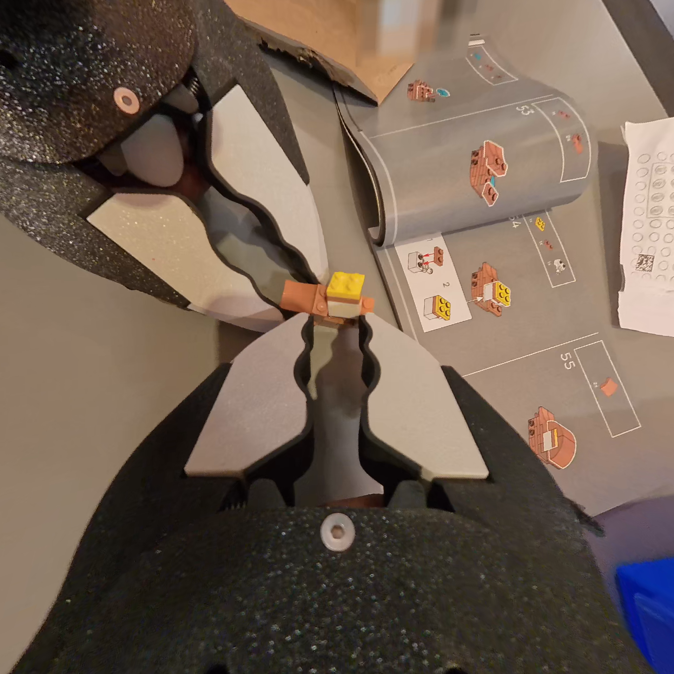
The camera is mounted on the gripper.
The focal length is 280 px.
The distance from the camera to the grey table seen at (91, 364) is 14.9cm.
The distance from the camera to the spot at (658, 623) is 11.9cm.
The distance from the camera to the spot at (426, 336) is 16.7cm.
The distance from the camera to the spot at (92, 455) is 14.2cm.
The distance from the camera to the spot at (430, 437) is 7.1cm.
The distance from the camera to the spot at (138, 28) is 7.9cm.
